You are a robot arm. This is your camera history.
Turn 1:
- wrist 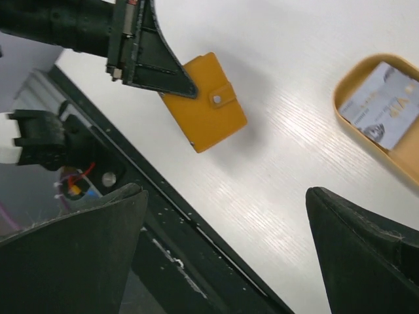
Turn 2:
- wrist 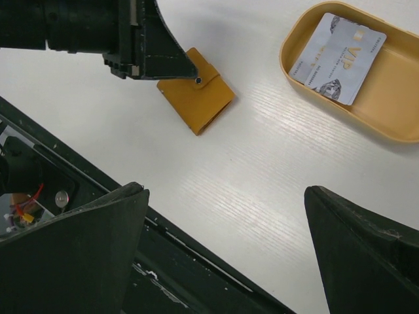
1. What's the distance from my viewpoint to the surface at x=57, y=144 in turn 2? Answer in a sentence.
Along the camera's viewing axis, the surface at x=57, y=144 in turn 2 is 0.518 m out.
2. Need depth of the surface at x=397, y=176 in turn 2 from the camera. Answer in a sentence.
In camera coordinates, the surface at x=397, y=176 in turn 2 has a depth of 0.301 m.
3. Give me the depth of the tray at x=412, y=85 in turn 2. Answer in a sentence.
Along the camera's viewing axis, the tray at x=412, y=85 in turn 2 is 0.297 m out.
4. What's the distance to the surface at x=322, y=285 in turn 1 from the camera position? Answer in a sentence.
Relative to the camera, the surface at x=322, y=285 in turn 1 sits at a depth of 0.368 m.
